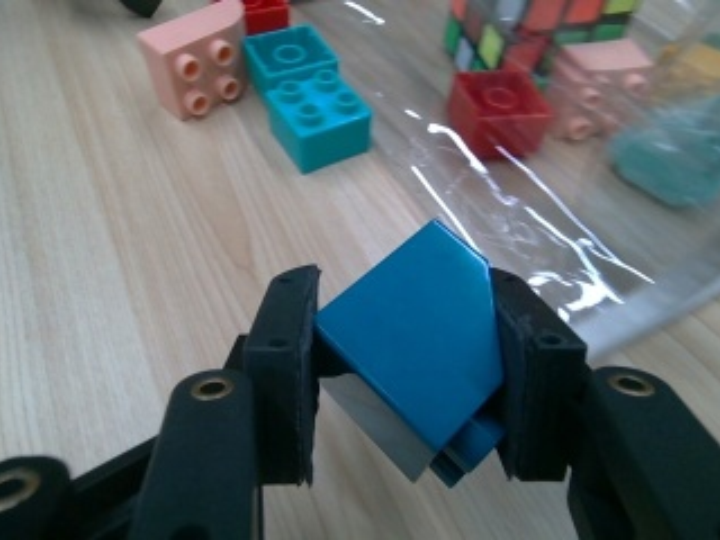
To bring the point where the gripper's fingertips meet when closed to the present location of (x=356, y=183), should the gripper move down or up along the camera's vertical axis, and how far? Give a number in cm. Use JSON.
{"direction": "up", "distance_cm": 4.1}

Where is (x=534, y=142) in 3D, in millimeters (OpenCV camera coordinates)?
(70, -51, 197)

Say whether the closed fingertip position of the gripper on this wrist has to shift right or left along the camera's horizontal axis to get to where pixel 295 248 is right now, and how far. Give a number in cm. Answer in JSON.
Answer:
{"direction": "left", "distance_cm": 3.0}

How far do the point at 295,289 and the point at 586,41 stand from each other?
7.13 inches

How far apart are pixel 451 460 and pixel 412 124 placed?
0.541ft

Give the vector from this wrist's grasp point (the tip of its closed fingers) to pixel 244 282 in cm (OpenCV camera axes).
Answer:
(-4.6, -0.2, 5.2)

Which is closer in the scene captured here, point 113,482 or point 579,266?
point 113,482

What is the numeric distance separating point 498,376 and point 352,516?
0.225 feet

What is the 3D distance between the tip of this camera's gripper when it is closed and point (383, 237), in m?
0.069

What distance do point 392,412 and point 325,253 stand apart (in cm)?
10.0

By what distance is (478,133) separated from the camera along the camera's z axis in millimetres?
191

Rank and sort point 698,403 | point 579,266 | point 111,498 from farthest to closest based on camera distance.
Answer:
point 579,266 > point 698,403 > point 111,498

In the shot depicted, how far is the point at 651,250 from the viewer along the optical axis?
0.593ft

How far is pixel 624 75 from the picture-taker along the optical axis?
0.190m

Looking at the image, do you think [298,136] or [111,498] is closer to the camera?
[111,498]

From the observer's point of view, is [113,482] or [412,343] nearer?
[113,482]

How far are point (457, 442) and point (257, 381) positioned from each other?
0.034 m

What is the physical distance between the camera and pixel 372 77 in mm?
234

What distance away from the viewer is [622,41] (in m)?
0.200

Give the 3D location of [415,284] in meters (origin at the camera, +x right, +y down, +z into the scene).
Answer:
(0.010, 0.003, 0.090)

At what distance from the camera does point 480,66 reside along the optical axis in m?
0.215

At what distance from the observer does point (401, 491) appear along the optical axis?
0.130 m

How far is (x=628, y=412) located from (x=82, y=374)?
14.2 centimetres

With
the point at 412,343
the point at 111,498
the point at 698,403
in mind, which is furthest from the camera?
the point at 698,403

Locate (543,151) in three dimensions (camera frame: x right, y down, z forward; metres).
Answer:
(0.078, -0.050, 0.209)

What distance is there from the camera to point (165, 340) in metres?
0.151

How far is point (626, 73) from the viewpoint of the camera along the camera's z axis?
0.190m
